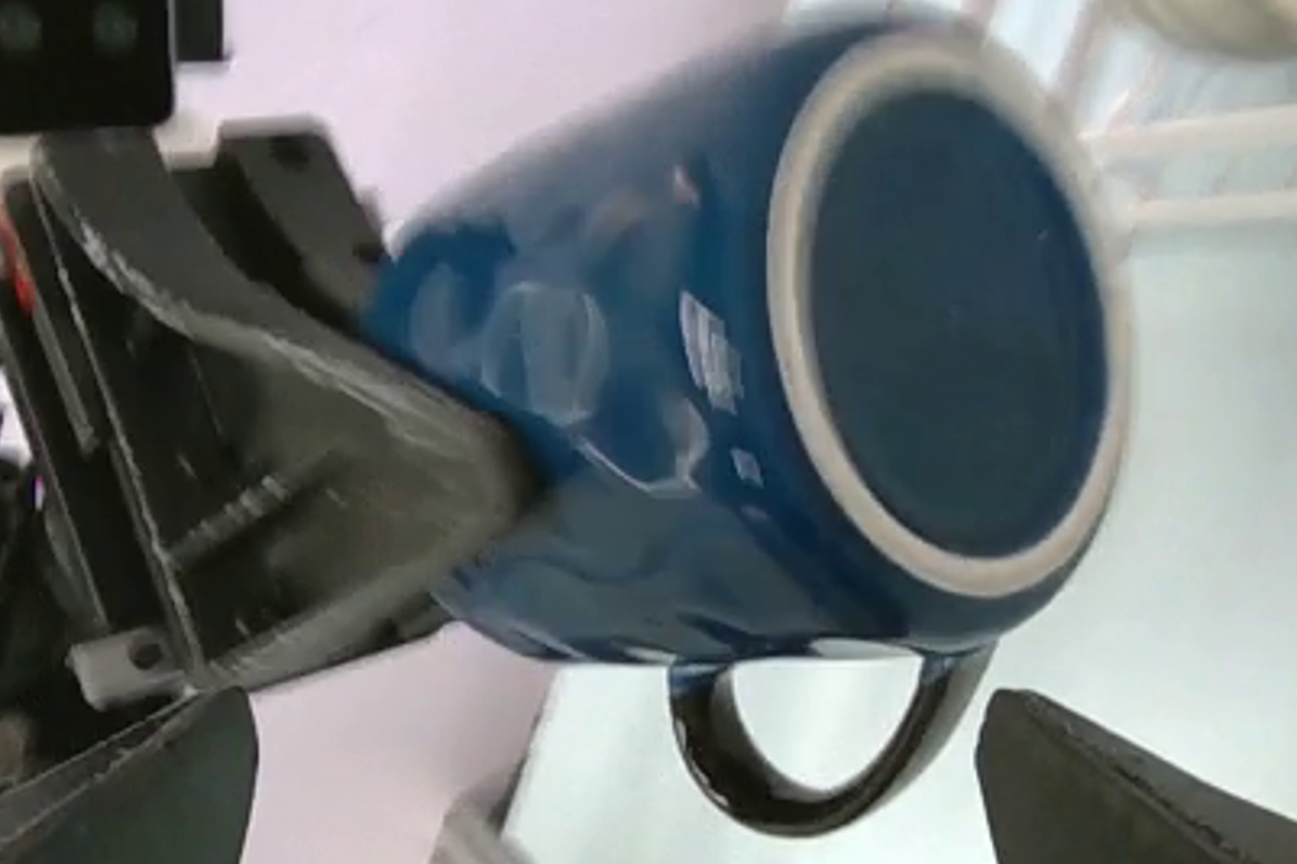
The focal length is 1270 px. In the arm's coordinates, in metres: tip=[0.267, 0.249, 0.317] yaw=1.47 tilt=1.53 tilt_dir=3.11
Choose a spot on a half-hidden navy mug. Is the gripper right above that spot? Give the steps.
Half-hidden navy mug: pixel (787, 309)
Going straight down, the gripper lands: right of the image
Error right in the image ≈ 0.039 m (measured in the arm's xy plane; from this camera angle, the point appears left of the landing spot)
Error up in the image ≈ 0.031 m
Image right, in the arm's axes = (cos(yaw), sin(yaw)) = (cos(1.47), sin(1.47)) = (0.101, 0.995)
Image up, in the arm's axes = (-sin(yaw), cos(yaw)) = (-0.995, 0.101)
Move = error right × image right + error up × image up = 0.039 × (0.101, 0.995) + 0.031 × (-0.995, 0.101) = (-0.027, 0.042) m
New position = tip + move = (0.267, 0.249) + (-0.027, 0.042) = (0.240, 0.291) m
Length of the move = √((-0.027)² + 0.042²) = 0.050 m
Lined up (within 0.02 m)? 0.050 ≥ 0.02, so no
